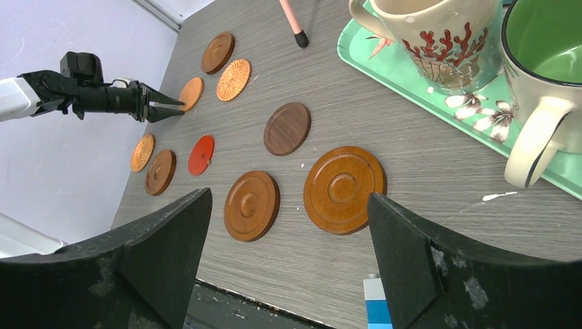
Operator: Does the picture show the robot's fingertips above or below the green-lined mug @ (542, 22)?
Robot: below
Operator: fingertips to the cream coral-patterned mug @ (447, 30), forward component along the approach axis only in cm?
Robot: 14.3
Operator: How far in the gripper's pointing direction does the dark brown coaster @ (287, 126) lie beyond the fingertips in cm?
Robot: 25.8
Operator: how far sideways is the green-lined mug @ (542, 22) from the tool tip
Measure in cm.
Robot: 19.4 right
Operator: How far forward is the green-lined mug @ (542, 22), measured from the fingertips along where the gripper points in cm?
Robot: 14.6
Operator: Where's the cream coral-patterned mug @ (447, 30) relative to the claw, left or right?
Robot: right
